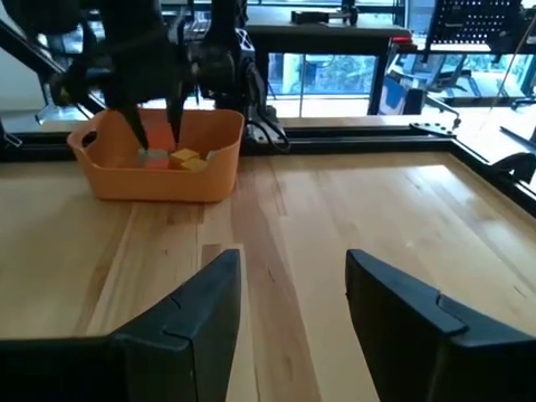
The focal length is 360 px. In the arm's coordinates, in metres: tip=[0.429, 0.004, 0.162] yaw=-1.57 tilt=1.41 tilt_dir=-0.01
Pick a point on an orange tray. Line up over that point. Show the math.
Orange tray: pixel (121, 180)
Spot straight below the gripper: below the image
Error right in the image ≈ -0.176 m
Error up in the image ≈ 0.299 m
Image right, in the arm's axes = (cos(yaw), sin(yaw)) = (cos(-1.57), sin(-1.57)) = (0.001, -1.000)
Image up, in the arm's axes = (-sin(yaw), cos(yaw)) = (1.000, 0.001)
Move = error right × image right + error up × image up = -0.176 × (0.001, -1.000) + 0.299 × (1.000, 0.001) = (0.299, 0.176) m
New position = tip + move = (0.429, 0.004) + (0.299, 0.176) = (0.728, 0.180) m
Length of the move = √(0.299² + 0.176²) = 0.347 m
Lined up before moving (within 0.02 m)? 0.347 ≥ 0.02, so no
